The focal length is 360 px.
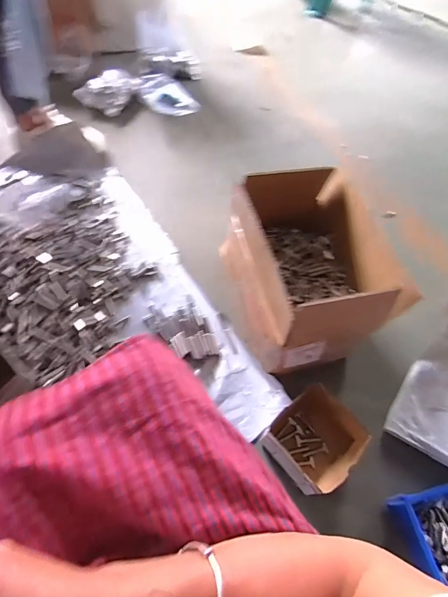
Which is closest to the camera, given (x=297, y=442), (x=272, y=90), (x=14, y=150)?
(x=297, y=442)

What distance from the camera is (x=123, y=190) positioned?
1019mm

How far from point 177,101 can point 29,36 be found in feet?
1.513

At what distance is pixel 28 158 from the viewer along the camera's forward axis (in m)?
1.021

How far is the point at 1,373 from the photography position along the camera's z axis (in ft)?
1.879

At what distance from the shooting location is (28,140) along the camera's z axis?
3.328 ft

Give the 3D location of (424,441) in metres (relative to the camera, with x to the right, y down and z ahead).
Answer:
(0.409, 0.291, 0.731)

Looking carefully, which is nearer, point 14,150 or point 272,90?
point 14,150

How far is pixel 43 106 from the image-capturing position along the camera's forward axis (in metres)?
0.950

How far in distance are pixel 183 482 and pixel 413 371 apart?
665 millimetres

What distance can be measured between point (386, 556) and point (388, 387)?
1.723 feet

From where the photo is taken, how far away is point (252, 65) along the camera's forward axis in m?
1.443

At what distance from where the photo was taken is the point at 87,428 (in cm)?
33.8

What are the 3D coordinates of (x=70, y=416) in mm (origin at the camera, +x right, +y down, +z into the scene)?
(-147, 113, 344)

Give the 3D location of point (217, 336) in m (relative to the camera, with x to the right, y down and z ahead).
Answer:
(-0.014, 0.087, 0.816)

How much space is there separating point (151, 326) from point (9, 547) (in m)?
0.571

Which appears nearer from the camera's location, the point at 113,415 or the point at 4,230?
the point at 113,415

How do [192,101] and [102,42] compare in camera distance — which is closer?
[192,101]

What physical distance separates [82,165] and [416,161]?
4.072ft

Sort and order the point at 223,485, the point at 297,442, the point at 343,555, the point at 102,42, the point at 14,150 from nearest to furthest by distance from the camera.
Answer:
the point at 343,555, the point at 223,485, the point at 297,442, the point at 14,150, the point at 102,42

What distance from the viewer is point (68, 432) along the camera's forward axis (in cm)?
33.4

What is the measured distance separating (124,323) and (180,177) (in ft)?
2.012

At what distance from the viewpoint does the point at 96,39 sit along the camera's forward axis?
4.170 ft
